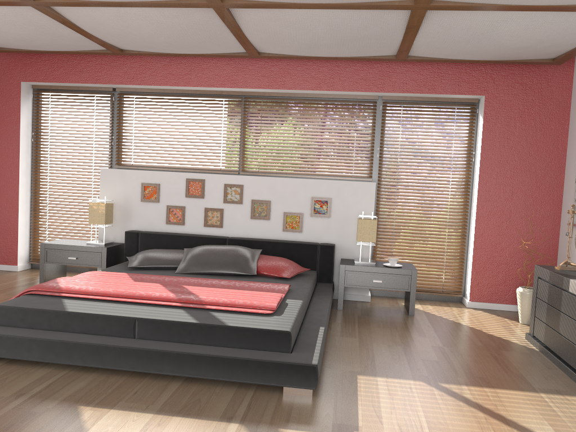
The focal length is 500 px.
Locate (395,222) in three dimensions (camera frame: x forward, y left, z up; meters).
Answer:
(5.24, -1.13, -0.07)

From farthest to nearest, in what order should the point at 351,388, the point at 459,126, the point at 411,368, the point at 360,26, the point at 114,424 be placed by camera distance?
the point at 459,126 > the point at 360,26 > the point at 411,368 > the point at 351,388 > the point at 114,424

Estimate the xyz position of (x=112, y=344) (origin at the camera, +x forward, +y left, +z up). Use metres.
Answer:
(2.82, 0.98, -0.72)

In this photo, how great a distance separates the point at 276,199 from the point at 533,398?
2.99 metres

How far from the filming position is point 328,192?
16.5 feet

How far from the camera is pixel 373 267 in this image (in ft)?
15.1

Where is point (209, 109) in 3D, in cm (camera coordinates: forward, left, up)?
(544, 85, 115)

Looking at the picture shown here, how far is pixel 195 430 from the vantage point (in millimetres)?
2284

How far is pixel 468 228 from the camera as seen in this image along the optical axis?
5191mm

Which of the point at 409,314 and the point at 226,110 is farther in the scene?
the point at 226,110

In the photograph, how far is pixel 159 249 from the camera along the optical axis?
5.11 meters

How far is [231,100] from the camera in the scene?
5411 millimetres

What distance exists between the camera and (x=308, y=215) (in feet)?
16.7

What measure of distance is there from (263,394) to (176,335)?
619 mm

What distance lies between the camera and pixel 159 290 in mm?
3435

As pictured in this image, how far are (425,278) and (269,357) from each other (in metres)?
3.01

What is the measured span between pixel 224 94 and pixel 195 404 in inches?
145

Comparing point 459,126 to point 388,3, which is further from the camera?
point 459,126

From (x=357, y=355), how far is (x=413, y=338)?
679 mm

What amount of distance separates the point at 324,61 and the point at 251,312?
294 cm

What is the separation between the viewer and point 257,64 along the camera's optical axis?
5.16 meters

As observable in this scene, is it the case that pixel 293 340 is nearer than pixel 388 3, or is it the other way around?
pixel 293 340

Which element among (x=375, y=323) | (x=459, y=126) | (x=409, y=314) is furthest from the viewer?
(x=459, y=126)
